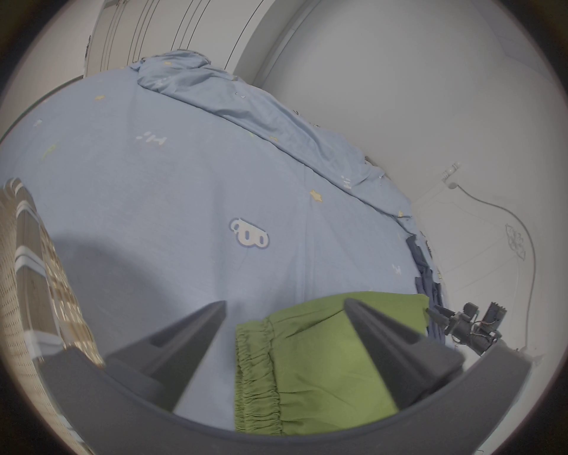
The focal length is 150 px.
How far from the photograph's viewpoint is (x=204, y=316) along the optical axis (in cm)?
7.6

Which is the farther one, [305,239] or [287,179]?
[287,179]

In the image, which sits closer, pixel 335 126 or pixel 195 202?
pixel 195 202

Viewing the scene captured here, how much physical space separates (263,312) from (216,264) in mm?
66

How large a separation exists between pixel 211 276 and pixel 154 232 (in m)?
0.07

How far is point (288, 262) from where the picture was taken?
191 millimetres

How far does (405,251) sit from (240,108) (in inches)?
27.93

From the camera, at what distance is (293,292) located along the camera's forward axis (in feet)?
0.56

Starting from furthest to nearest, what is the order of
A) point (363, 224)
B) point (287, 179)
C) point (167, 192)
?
point (363, 224) > point (287, 179) > point (167, 192)

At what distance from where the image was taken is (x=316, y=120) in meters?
1.13

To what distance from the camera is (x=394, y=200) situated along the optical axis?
0.57 metres

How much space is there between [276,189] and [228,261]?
15.4cm

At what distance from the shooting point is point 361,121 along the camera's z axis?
106.6 cm

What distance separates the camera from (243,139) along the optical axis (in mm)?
298

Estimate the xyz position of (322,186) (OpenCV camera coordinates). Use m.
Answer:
(0.094, -0.102, 0.365)

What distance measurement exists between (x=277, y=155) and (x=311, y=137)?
15.6cm

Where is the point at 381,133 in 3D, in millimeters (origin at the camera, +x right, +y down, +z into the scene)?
(880, -851, 1104)

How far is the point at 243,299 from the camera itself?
0.14m

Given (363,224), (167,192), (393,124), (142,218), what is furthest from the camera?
(393,124)

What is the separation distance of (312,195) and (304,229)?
101 millimetres

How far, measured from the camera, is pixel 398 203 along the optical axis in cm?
58.0

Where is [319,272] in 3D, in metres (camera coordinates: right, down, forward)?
(0.050, 0.064, 0.208)

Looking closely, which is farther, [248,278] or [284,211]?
[284,211]
